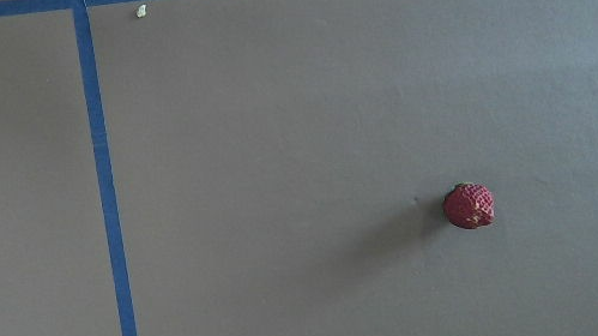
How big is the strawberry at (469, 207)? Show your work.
Physical span ≈ 3.0 cm
Endpoints: (469, 183), (469, 228)
Span in pixels = 228 − 183 = 45 px
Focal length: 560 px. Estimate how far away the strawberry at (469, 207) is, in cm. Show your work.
Distance = focal length × physical span / span in pixels = 560 × 3.0 / 45 = 37.3 cm
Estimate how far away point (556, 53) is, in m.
0.38
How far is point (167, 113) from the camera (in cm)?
36.5
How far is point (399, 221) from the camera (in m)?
0.38
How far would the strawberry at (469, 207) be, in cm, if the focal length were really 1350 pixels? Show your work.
Distance = focal length × physical span / span in pixels = 1350 × 3.0 / 45 = 90.0 cm
